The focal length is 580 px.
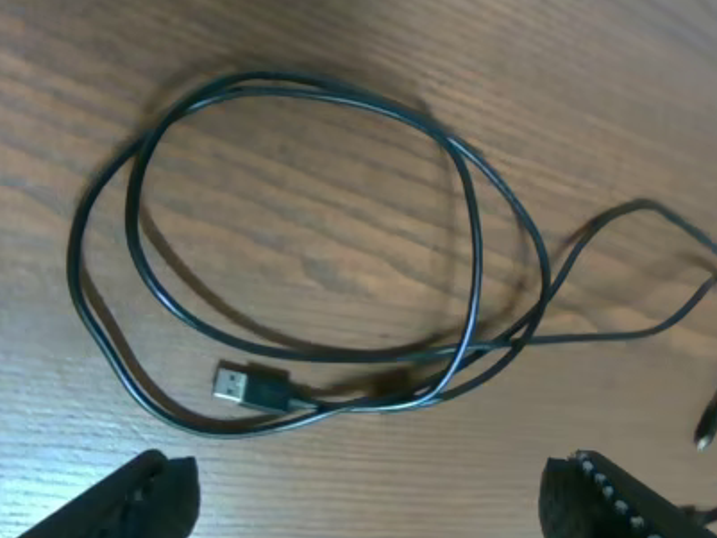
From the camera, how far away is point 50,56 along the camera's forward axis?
0.22 m

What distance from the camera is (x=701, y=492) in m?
0.38

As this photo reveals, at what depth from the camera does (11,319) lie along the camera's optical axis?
0.22m

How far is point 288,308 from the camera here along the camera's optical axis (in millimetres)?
263

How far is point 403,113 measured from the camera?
28.1cm

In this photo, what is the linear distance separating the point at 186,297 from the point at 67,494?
0.09m

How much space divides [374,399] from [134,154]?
0.498 ft

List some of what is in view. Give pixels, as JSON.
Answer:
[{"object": "black cable", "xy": [253, 386]}]

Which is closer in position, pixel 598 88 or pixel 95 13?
pixel 95 13

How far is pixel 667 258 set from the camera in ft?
1.19

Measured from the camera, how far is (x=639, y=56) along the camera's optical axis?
1.140ft

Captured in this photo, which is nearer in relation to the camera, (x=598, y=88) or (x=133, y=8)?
(x=133, y=8)

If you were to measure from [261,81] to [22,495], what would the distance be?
19.3cm

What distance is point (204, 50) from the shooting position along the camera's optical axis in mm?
246

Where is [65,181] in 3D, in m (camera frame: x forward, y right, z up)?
(0.226, -0.113, 0.034)

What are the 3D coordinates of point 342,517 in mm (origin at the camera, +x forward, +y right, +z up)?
(276, -8, -119)

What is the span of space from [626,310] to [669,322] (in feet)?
0.12

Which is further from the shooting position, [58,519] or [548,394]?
[548,394]
